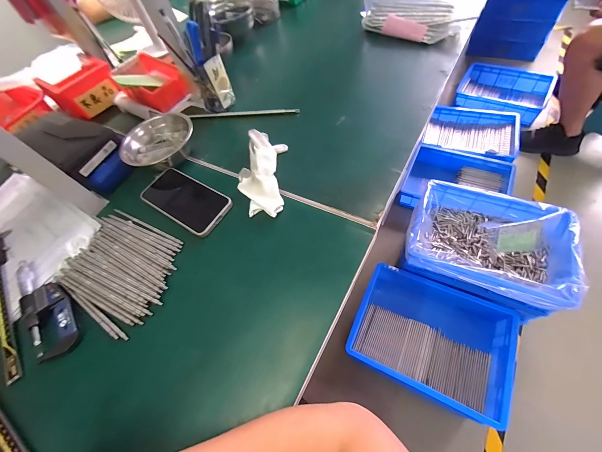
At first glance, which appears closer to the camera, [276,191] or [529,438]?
[276,191]

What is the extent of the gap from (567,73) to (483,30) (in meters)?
0.632

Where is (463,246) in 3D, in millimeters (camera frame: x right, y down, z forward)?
(516, 64, 824)

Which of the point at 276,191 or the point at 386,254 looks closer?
the point at 276,191

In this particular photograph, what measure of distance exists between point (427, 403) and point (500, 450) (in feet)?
0.653

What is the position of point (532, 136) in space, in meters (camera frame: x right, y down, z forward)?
(1.034, -0.399, 1.161)

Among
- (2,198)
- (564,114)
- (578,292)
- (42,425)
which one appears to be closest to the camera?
(42,425)

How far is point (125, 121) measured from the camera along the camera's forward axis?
614 millimetres

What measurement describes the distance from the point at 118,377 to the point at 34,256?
27.2 cm

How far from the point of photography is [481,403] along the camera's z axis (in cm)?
69.8

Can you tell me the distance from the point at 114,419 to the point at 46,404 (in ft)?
0.254

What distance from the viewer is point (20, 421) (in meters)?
0.282

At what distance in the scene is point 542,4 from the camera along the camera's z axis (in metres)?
1.187

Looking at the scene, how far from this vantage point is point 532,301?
2.180ft

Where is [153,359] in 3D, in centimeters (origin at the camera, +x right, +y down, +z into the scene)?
(-17.8, 16.2, 31.6)

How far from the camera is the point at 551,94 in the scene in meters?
1.176

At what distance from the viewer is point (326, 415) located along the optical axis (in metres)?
0.226

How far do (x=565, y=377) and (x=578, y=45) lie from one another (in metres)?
1.219

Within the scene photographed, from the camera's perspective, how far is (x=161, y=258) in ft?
1.232

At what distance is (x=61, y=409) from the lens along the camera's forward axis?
0.279 metres

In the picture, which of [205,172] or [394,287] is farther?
[394,287]

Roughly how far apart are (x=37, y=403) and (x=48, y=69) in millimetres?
945

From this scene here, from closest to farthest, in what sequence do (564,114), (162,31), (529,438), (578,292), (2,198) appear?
(162,31) → (2,198) → (578,292) → (529,438) → (564,114)
